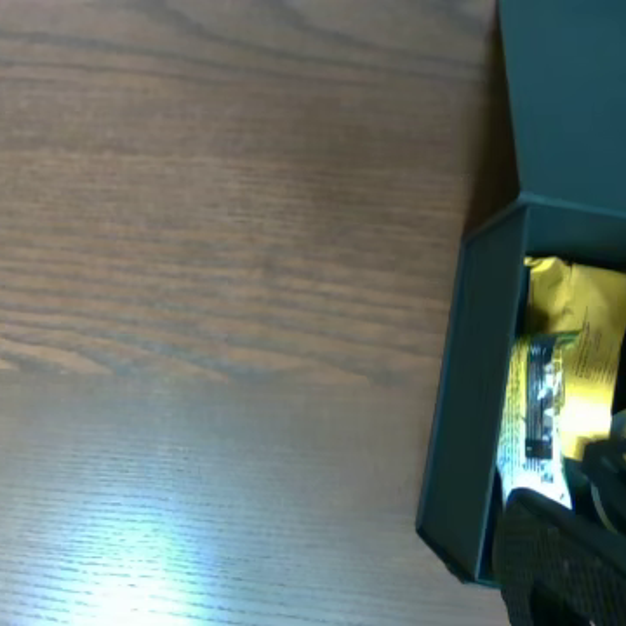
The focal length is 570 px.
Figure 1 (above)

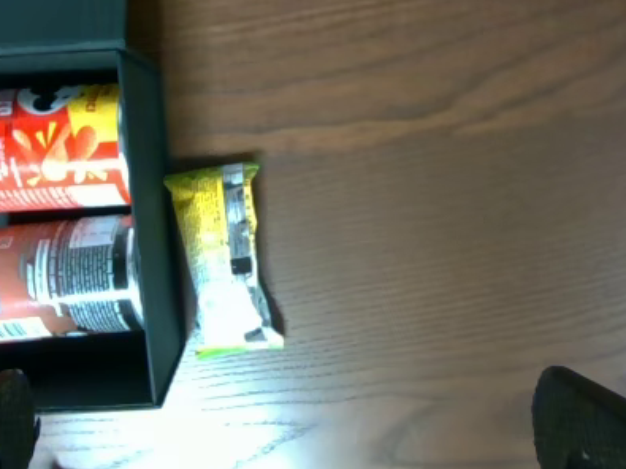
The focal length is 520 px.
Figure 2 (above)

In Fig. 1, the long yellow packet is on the right.
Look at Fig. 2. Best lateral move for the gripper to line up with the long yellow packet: left.
